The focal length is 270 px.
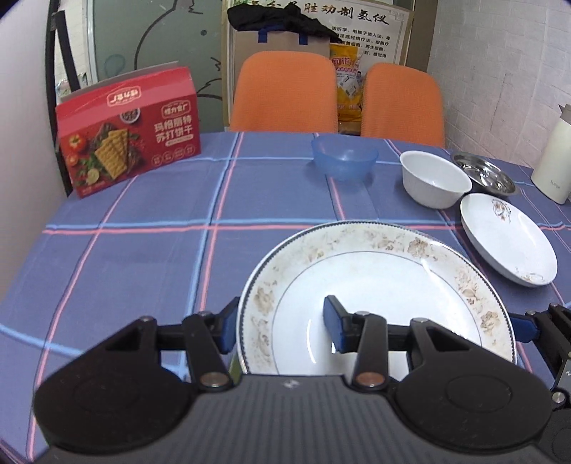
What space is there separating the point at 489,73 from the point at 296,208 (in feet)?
3.35

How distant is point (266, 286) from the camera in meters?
0.15

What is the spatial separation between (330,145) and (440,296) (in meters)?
0.29

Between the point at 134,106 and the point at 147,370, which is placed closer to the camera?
the point at 147,370

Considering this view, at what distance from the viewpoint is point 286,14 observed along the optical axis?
2.734 ft

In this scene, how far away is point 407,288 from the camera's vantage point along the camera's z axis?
6.67 inches

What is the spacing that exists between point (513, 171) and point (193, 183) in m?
0.73

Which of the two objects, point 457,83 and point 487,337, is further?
point 457,83

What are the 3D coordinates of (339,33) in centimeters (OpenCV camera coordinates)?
(21.7, -99.5, 100.2)

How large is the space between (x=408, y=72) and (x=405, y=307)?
38.92 inches

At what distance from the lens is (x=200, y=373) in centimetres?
6.1

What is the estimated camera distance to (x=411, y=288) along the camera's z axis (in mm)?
169

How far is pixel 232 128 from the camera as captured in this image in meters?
0.83

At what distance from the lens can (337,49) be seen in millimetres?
1019

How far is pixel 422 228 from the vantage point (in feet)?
0.99

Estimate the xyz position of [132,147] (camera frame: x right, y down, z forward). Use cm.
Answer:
(-24.1, -13.3, 32.4)

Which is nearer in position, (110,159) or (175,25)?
(110,159)
